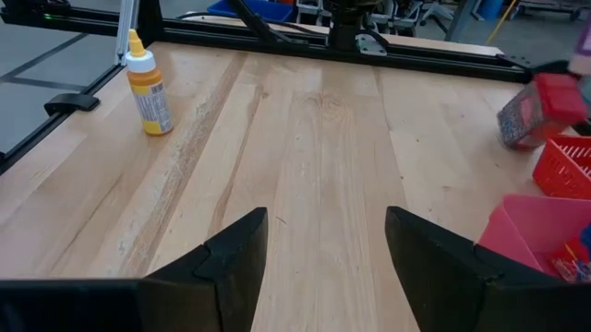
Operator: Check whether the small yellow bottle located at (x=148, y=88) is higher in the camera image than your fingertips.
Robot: yes
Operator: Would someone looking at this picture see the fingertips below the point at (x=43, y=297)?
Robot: no
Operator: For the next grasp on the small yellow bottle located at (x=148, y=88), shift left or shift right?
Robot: left
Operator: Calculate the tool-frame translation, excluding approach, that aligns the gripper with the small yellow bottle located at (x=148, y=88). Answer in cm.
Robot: left: 17.3 cm; up: 2.4 cm
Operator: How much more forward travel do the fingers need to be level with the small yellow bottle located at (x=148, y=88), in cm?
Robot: about 23.7 cm
